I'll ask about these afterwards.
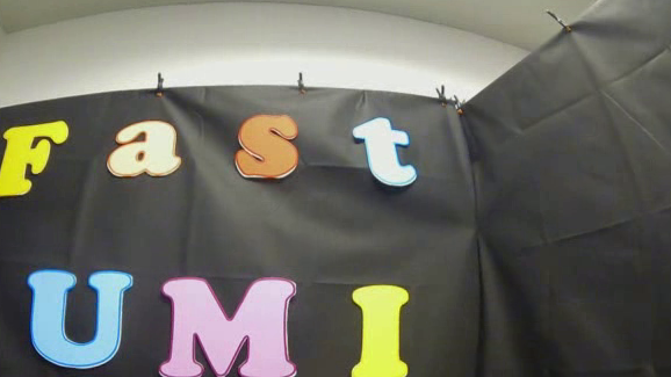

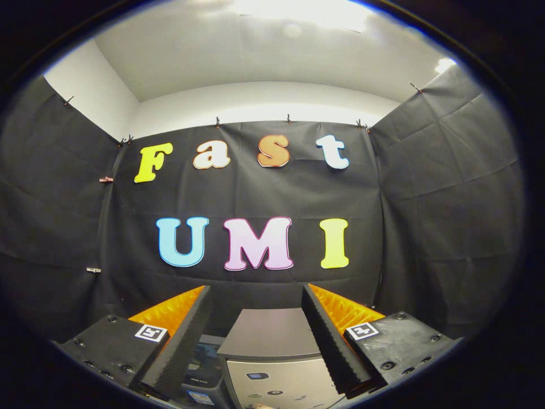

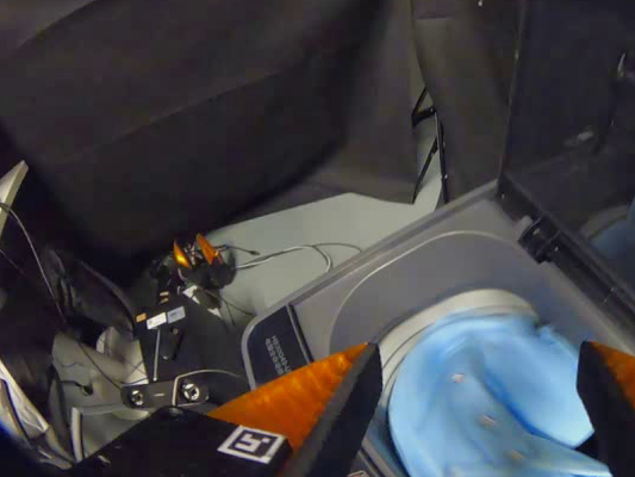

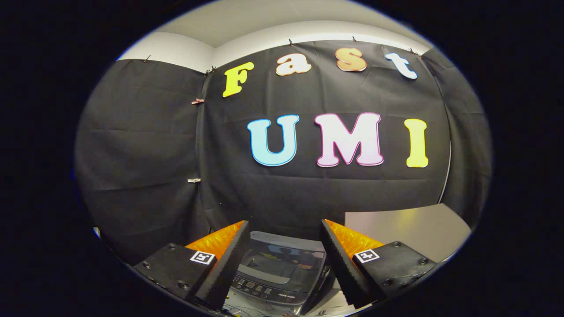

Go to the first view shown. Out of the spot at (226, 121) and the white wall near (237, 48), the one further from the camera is the white wall near (237, 48).
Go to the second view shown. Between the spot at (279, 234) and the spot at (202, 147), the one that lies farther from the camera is the spot at (202, 147).
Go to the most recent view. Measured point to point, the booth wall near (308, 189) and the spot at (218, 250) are 71.7 cm apart.
